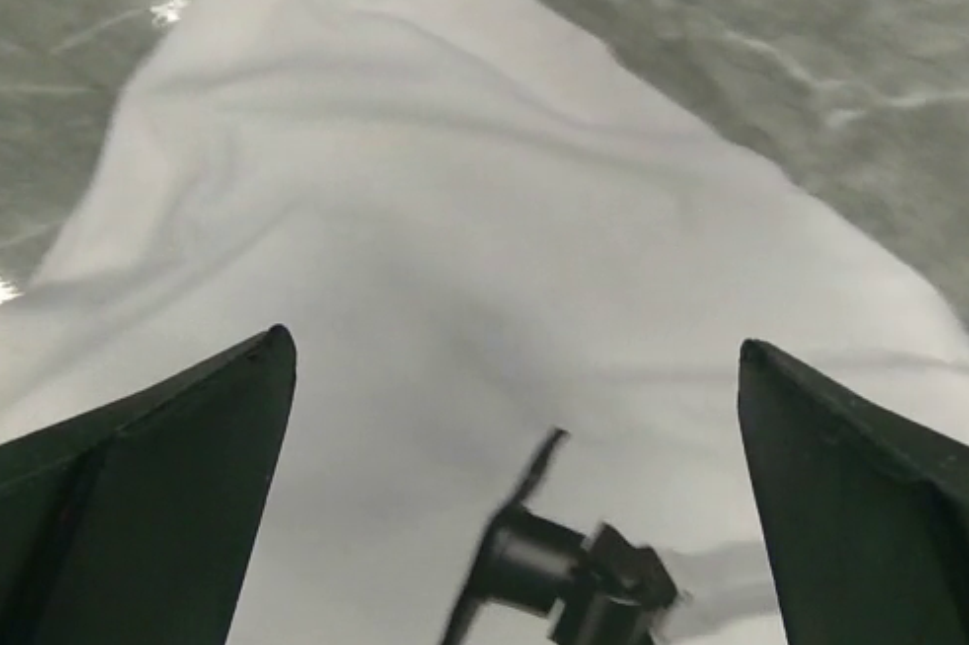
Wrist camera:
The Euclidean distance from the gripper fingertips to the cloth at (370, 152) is 15.1 centimeters.
